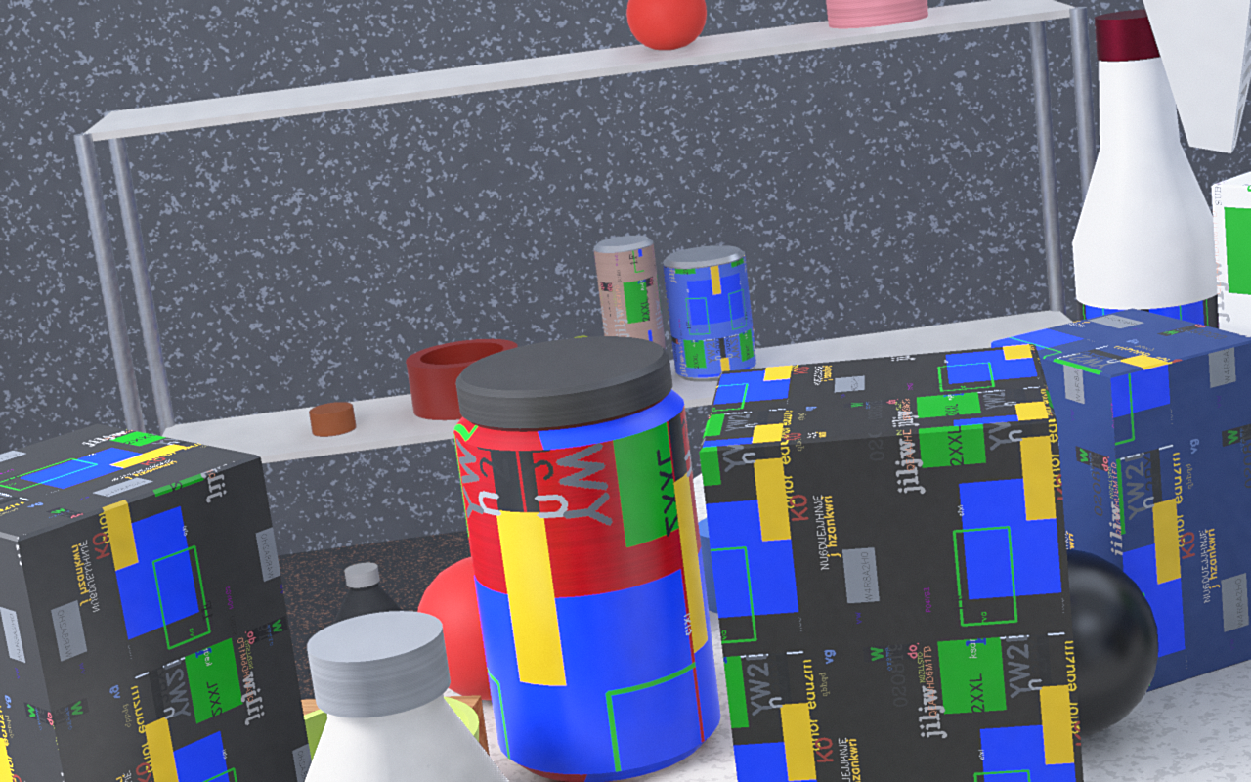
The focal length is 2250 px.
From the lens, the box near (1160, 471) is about 813 mm away.
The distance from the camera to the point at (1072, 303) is 3629 mm.
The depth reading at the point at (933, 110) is 3539 mm.
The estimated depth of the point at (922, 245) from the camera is 3591 mm.
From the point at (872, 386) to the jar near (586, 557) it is 295 mm.
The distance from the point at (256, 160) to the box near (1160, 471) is 2813 mm.
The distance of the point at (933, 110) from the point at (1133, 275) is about 2668 mm.
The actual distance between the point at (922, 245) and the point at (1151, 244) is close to 2699 mm.
